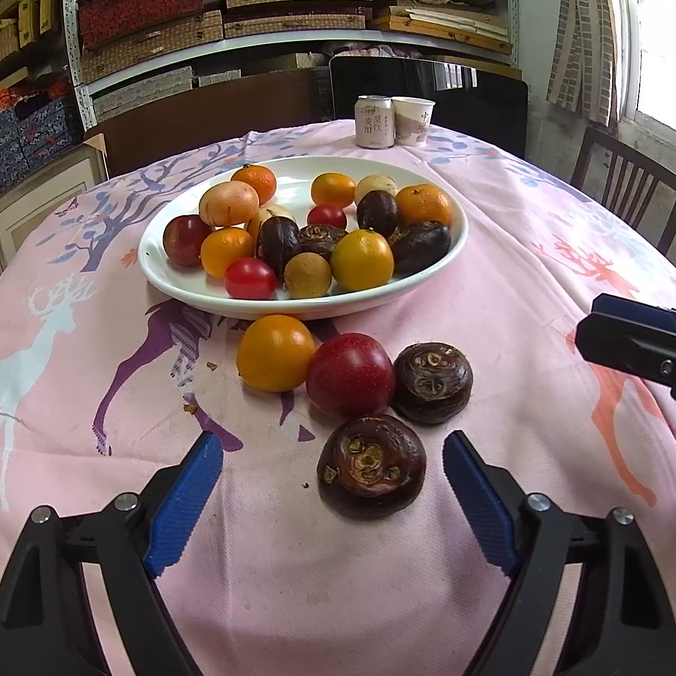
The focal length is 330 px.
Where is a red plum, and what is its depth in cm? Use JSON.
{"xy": [350, 374], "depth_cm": 13.2}
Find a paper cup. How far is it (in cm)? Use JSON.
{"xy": [414, 121], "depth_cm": 42.6}
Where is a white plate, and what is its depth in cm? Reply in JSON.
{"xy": [433, 273], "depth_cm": 17.0}
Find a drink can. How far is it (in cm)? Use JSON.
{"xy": [374, 121], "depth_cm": 42.2}
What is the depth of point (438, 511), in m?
0.118
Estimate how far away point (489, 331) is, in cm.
18.5
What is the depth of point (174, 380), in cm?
17.2
